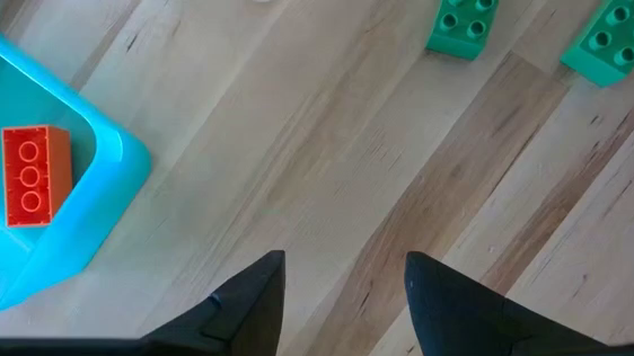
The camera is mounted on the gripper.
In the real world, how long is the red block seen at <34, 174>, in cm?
6.4 centimetres.
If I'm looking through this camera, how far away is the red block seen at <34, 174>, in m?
0.238 metres.
